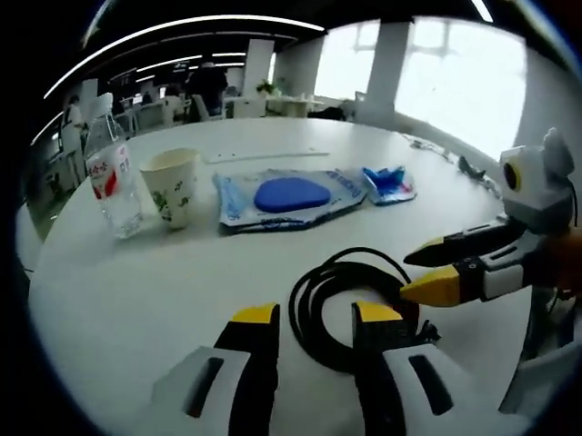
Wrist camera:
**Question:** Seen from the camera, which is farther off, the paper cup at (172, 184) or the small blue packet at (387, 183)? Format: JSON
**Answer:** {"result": "small blue packet"}

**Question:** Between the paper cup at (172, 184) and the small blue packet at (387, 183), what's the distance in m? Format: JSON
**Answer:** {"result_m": 0.338}

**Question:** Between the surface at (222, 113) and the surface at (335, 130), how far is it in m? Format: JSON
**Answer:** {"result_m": 2.185}

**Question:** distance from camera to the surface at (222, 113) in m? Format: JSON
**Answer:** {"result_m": 2.128}

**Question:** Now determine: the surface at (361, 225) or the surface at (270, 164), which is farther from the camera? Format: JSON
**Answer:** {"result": "surface at (270, 164)"}

